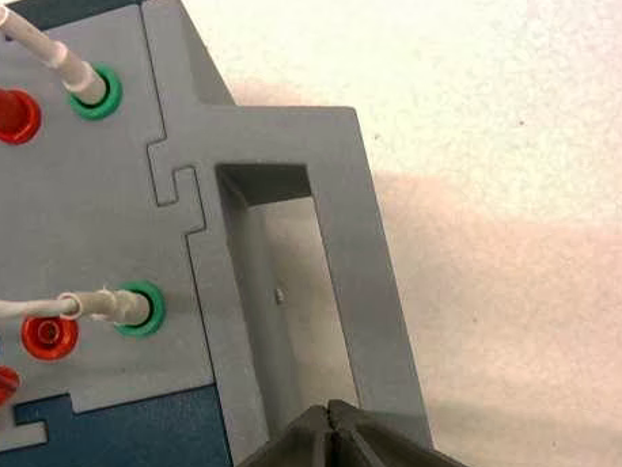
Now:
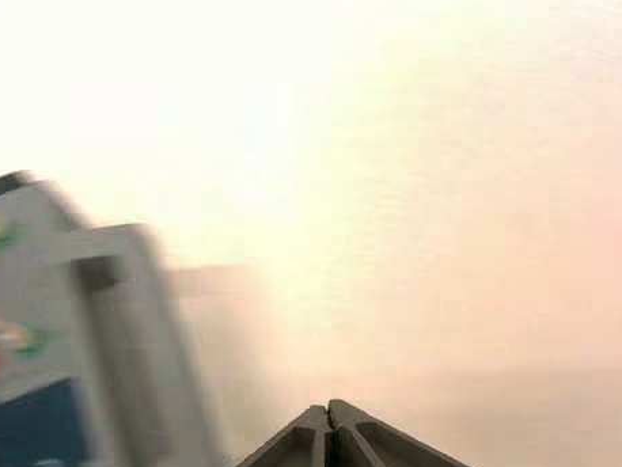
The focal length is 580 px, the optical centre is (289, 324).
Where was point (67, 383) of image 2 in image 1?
[194, 392]
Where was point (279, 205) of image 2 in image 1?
[514, 86]
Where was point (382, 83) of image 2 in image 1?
out of view
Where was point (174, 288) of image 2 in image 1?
hidden
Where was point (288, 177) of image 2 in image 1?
[536, 38]
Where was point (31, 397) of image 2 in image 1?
[139, 407]
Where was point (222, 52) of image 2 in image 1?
out of view
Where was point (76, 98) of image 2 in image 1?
out of view
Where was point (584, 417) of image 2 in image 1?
out of view
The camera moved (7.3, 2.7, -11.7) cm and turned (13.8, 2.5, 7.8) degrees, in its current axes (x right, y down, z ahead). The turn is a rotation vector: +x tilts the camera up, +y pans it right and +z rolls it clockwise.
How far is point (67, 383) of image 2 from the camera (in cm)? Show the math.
Match in image 1: (194, 392)
Lens distortion: small
With the camera's turn undone = (194, 392) rotated by (-13.8, -2.5, -7.8) degrees = (182, 557)
Disparity in y = 557 - 383 = 174 px
Pixels from centre = 557 - 324 = 233 px
Depth = (focal length * move down - pixels from centre * move ahead) / disparity = (580 * 2.7 - 233 * (-11.7)) / 174 = (1566 - (-2726.1)) / 174 = 4292.1 / 174 = 24.7 cm
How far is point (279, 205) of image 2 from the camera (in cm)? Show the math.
Match in image 1: (514, 86)
Lens distortion: small
With the camera's turn undone = (514, 86) rotated by (-13.8, -2.5, -7.8) degrees = (449, 215)
Disparity in x = 449 - 279 = 170 px
Pixels from centre = 449 - 289 = 160 px
Depth = (focal length * move right - pixels from centre * move ahead) / disparity = (580 * 7.3 - 160 * (-11.7)) / 170 = (4234 - (-1872)) / 170 = 6106 / 170 = 35.9 cm
